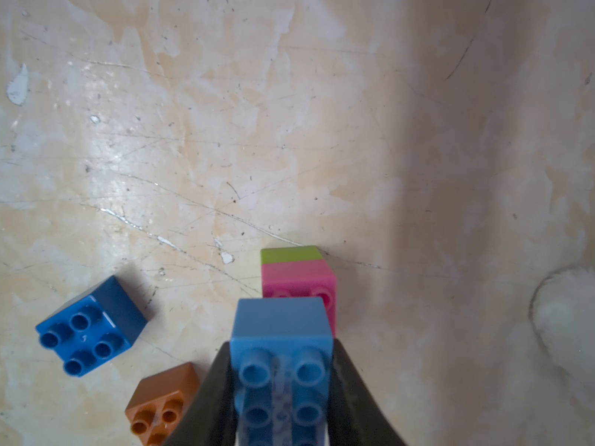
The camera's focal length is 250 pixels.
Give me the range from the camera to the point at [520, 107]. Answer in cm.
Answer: 14.7cm
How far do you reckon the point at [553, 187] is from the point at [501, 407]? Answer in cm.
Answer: 15.0cm
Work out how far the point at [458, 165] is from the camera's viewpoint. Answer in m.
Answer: 0.148m
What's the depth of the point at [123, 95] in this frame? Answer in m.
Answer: 0.111m
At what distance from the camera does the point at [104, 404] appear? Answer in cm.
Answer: 14.3cm
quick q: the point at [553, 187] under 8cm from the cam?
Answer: no
